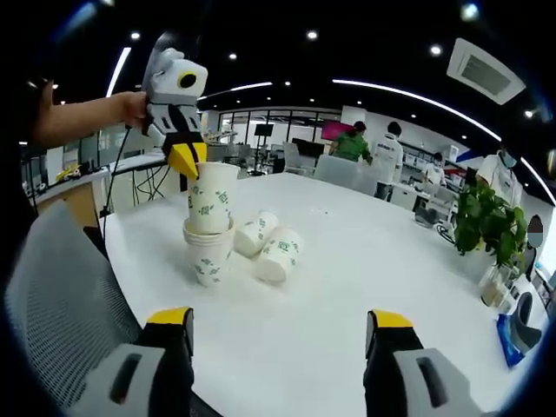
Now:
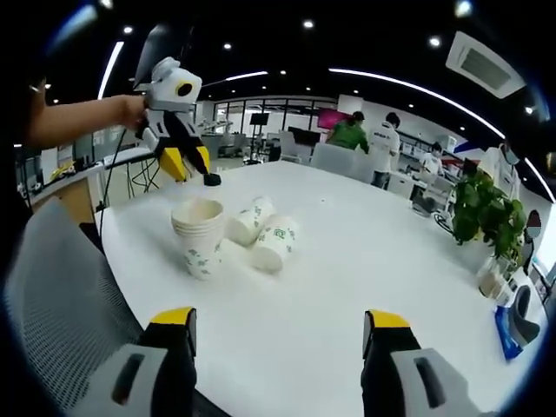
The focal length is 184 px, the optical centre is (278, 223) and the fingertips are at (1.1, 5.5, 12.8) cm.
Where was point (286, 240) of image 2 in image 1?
[290, 253]
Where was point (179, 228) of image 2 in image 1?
[189, 236]
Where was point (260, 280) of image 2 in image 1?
[264, 290]
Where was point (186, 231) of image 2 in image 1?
[194, 240]
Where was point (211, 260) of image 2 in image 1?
[217, 269]
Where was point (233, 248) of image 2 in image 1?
[237, 259]
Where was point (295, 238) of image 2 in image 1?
[299, 251]
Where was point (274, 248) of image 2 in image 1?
[278, 260]
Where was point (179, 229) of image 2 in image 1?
[188, 238]
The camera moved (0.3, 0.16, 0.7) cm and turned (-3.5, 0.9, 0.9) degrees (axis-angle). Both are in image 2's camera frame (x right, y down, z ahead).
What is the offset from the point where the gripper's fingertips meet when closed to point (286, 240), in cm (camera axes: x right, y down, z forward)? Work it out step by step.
In image 1: (290, 253)
Lens distortion: small
Without the rotation = (290, 253) rotated by (3.5, -0.9, -0.9) degrees = (287, 241)
Shift in x = 287 - 286 = 1 px, too small to triangulate
Depth by eye ≈ 28.1 cm
Right of the camera = (x - centre x) * depth / focal length = (286 - 278) * 28.1 / 184 = 1.2 cm
Down from the camera = (y - centre y) * depth / focal length = (240 - 223) * 28.1 / 184 = 2.6 cm
From the fingertips = (right, down, depth) - fingertips = (1.2, 2.6, 28.1) - (1.1, 5.5, 12.8) = (0.1, -2.9, 15.3) cm
Would closing now pinch that exact spot? no
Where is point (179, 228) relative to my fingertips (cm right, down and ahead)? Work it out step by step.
In image 1: (189, 236)
Lens distortion: small
Without the rotation = (189, 236) rotated by (3.5, -0.9, -0.9) degrees = (186, 226)
Shift in x = 186 - 179 = 7 px, too small to triangulate
Depth by eye ≈ 19.9 cm
Right of the camera ≈ -12.0 cm
Down from the camera ≈ 0.5 cm
From the fingertips = (right, down, depth) - fingertips = (-12.0, 0.5, 19.9) - (1.1, 5.5, 12.8) = (-13.1, -5.0, 7.1) cm
Would closing now pinch that exact spot? no
